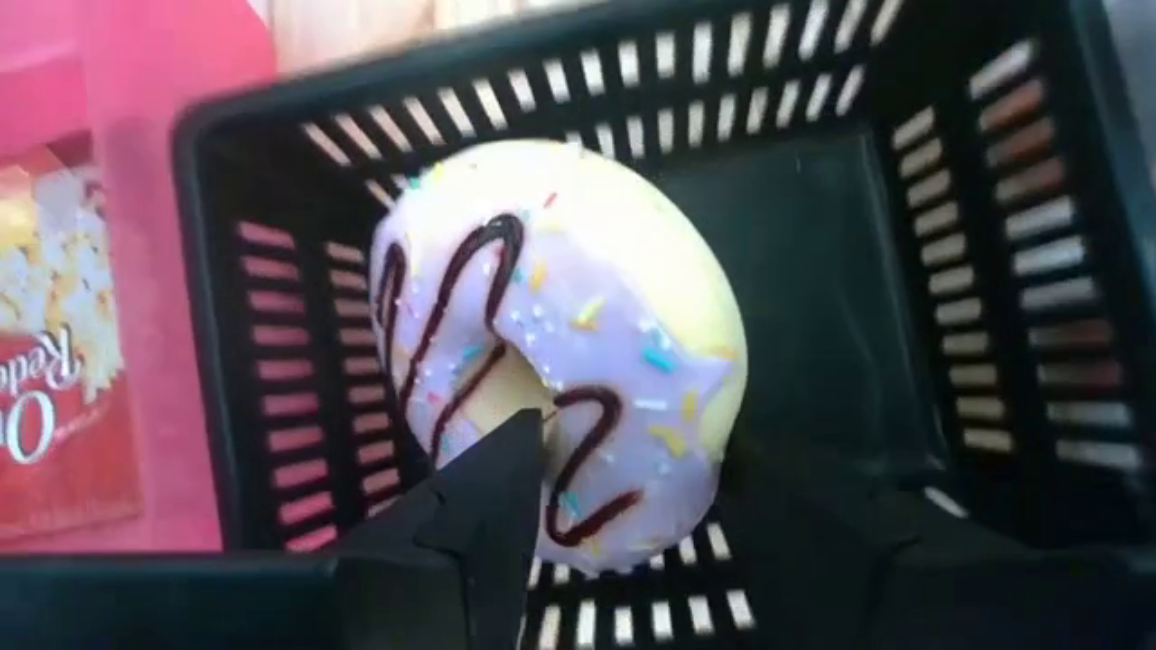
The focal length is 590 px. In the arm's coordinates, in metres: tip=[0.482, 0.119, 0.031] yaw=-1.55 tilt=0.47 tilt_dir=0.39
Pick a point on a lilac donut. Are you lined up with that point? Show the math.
Lilac donut: pixel (551, 334)
Spot straight below the gripper: (635, 432)
Error right in the picture ≈ -0.011 m
Error up in the picture ≈ 0.017 m
Picture right, in the arm's axes = (cos(yaw), sin(yaw)) = (cos(-1.55), sin(-1.55)) = (0.021, -1.000)
Picture up, in the arm's axes = (-sin(yaw), cos(yaw)) = (1.000, 0.021)
Move = error right · picture right + error up · picture up = -0.011 · (0.021, -1.000) + 0.017 · (1.000, 0.021) = (0.017, 0.011) m
New position = tip + move = (0.482, 0.119) + (0.017, 0.011) = (0.499, 0.130) m
Distance to move = √(0.017² + 0.011²) = 0.02025 m
Lined up (within 0.02 m)? 0.02025 ≥ 0.02, so no
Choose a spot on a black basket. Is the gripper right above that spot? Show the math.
Black basket: pixel (1012, 271)
Spot straight below the gripper: (635, 432)
Error right in the picture ≈ 0.072 m
Error up in the picture ≈ 0.031 m
Picture right, in the arm's axes = (cos(yaw), sin(yaw)) = (cos(-1.55), sin(-1.55)) = (0.021, -1.000)
Picture up, in the arm's axes = (-sin(yaw), cos(yaw)) = (1.000, 0.021)
Move = error right · picture right + error up · picture up = 0.072 · (0.021, -1.000) + 0.031 · (1.000, 0.021) = (0.033, -0.071) m
New position = tip + move = (0.482, 0.119) + (0.033, -0.071) = (0.515, 0.048) m
Distance to move = √(0.033² + (-0.071)²) = 0.078 m
Lined up (within 0.02 m)? 0.078 ≥ 0.02, so no
